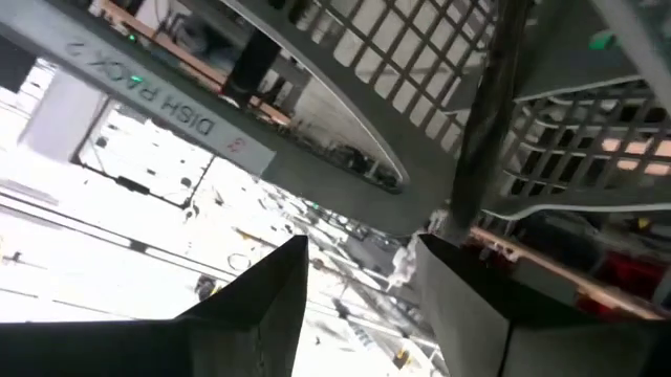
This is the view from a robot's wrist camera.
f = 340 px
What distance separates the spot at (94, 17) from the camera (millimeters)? ~115 mm
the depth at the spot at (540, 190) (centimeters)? ~16.5 cm
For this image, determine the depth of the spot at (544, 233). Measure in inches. ~99.6 in
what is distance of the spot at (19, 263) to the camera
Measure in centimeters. ~304.3 cm
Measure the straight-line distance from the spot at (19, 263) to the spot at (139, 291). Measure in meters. ~1.044 m
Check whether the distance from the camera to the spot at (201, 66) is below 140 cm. no
